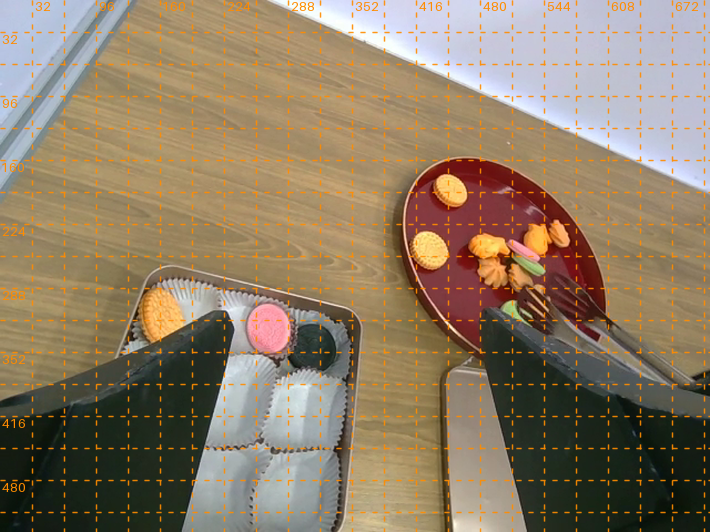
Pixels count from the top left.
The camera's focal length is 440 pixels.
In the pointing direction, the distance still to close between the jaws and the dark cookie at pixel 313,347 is 10.7 centimetres.
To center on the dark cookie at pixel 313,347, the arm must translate left.
